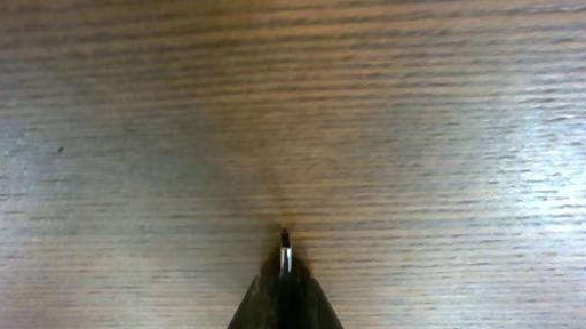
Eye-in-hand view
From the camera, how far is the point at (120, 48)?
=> It's roughly 71 millimeters from the lens.
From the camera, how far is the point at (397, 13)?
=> It's roughly 66 millimeters from the lens.
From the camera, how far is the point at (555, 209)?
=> It's roughly 84 millimeters from the lens.
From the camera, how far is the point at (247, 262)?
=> It's roughly 95 millimeters from the lens.
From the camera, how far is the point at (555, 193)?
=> It's roughly 82 millimeters from the lens.
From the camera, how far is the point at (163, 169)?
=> It's roughly 83 millimeters from the lens.
